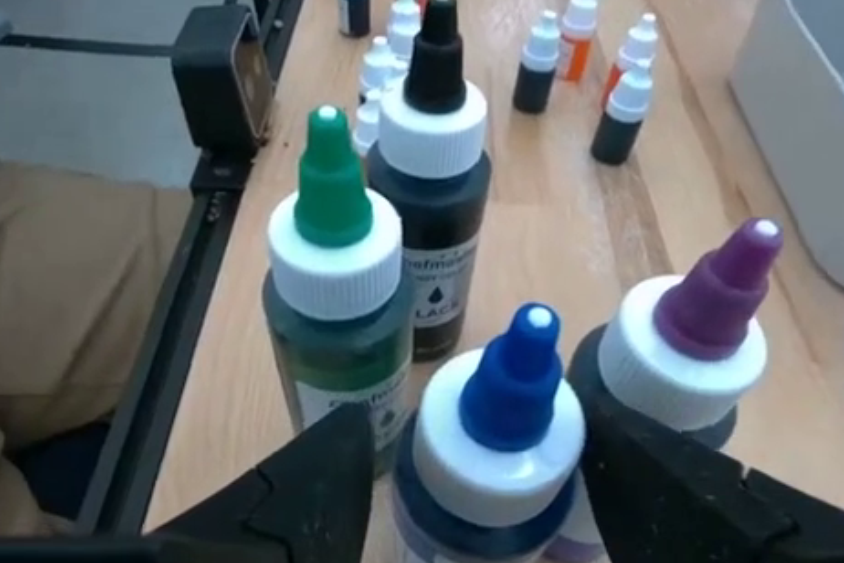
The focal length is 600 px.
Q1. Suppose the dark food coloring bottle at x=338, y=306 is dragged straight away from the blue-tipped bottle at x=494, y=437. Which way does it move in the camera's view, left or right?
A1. left

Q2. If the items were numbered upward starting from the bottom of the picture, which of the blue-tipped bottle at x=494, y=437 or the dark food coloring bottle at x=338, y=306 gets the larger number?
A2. the dark food coloring bottle

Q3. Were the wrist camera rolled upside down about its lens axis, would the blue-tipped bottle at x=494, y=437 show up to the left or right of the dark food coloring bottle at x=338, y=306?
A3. left

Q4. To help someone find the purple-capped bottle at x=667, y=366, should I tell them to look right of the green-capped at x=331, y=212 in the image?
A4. yes

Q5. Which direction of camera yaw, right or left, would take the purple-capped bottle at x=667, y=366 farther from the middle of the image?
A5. left

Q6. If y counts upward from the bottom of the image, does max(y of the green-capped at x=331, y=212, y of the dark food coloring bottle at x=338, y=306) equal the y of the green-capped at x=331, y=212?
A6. yes

